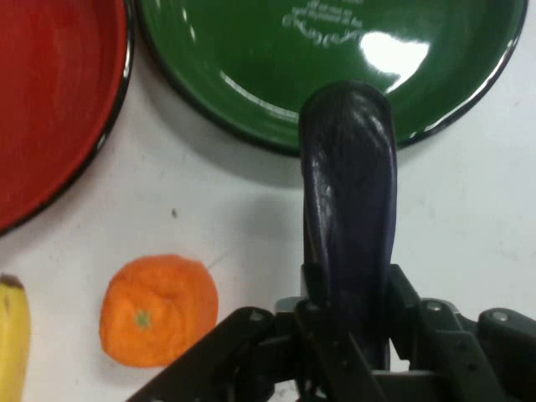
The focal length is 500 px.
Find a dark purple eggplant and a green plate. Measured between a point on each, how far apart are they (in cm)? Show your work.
Dark purple eggplant: pixel (347, 193), depth ≈ 16.7 cm
Green plate: pixel (252, 59), depth ≈ 30.4 cm
Gap in the image plane ≈ 8.9 cm
Depth gap = 30.4 − 16.7 = 13.7 cm
Distance = √(gap in the image plane² + depth gap²) = √(8.9² + 13.7²) = 16.3 cm
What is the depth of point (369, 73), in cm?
30.4
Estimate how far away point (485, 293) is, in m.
0.294
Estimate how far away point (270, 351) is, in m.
0.129
